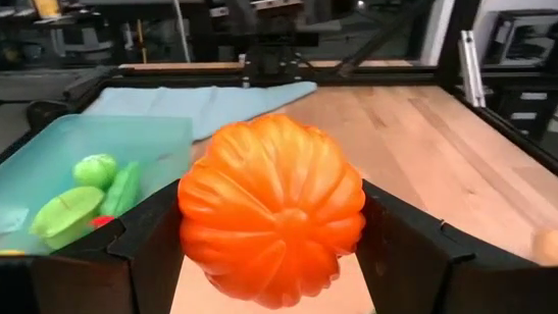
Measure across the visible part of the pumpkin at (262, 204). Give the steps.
True size ≈ 4.6 cm
Endpoints: (199, 158), (338, 260)
Size in pixels = √((338 − 199)² + (260 − 158)²) = 172 px
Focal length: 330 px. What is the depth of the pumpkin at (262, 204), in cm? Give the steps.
Distance = focal length × true size ÷ size in pixels = 330 × 4.6 ÷ 172 = 8.8 cm
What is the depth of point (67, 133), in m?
0.451
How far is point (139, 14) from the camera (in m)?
0.999
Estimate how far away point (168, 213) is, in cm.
8.0
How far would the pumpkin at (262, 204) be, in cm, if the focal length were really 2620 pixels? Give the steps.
Distance = focal length × true size ÷ size in pixels = 2620 × 4.6 ÷ 172 = 70.1 cm
